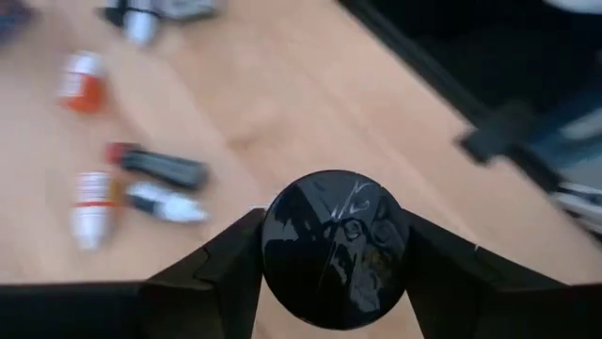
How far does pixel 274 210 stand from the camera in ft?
0.294

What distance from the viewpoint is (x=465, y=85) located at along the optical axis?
24.0 cm

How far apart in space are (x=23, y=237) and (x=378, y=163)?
0.795 ft

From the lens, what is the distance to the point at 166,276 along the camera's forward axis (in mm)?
62

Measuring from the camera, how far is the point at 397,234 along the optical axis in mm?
88

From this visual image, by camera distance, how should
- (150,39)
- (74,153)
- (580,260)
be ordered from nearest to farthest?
1. (580,260)
2. (74,153)
3. (150,39)

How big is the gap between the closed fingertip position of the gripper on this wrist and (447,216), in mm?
126

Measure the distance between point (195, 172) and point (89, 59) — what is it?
0.134 meters

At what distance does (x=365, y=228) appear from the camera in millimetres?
87

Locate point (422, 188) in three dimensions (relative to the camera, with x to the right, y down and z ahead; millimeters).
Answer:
(82, 11, 209)

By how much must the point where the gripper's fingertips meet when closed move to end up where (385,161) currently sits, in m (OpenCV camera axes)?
(0.048, -0.027, 0.106)

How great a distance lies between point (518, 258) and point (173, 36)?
30.7 centimetres

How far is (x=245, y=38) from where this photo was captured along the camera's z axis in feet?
0.839

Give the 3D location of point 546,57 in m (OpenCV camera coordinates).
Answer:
(0.215, -0.101, 0.266)

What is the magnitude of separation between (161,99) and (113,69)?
0.053 m

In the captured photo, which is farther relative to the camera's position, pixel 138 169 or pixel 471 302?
pixel 138 169

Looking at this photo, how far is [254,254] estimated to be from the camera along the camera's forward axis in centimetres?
8.5

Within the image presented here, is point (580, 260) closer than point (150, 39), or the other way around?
point (580, 260)

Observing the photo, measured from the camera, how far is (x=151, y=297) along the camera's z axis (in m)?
0.039

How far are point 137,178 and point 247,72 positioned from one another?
115 millimetres

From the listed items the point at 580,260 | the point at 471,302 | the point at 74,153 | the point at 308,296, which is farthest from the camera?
the point at 74,153

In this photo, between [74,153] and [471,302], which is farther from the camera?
[74,153]

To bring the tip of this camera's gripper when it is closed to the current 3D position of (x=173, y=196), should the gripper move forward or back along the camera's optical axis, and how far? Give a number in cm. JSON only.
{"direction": "forward", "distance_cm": 8.2}

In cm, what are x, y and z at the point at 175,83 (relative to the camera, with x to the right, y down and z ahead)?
(-10.1, -7.0, 24.0)

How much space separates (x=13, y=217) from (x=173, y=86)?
13.9 cm

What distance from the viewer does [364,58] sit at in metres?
0.248

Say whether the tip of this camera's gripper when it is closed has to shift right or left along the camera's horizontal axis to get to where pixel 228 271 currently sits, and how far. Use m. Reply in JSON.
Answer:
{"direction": "left", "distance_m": 0.026}
